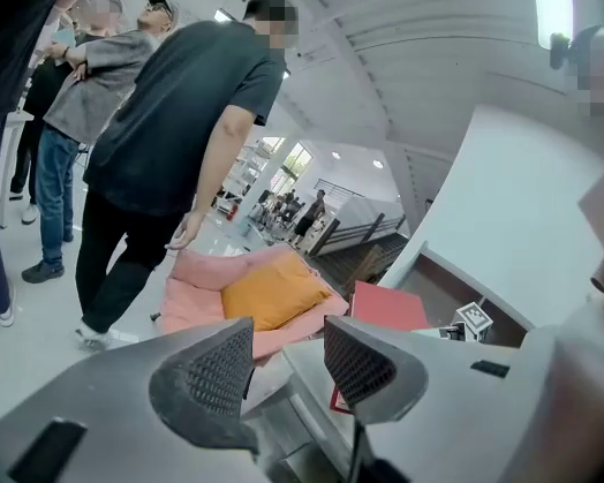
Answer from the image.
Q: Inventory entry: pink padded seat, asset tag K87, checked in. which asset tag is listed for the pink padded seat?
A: The asset tag listed is K87.
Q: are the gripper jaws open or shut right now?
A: Open
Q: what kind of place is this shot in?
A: It's a large, bright indoor hall with white walls and people standing around.
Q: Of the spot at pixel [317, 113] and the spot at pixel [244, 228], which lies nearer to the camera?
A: the spot at pixel [317, 113]
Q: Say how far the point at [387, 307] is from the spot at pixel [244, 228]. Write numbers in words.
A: twelve feet
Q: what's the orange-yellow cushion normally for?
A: Leaning or resting on
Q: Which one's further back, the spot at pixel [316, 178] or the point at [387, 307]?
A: the spot at pixel [316, 178]
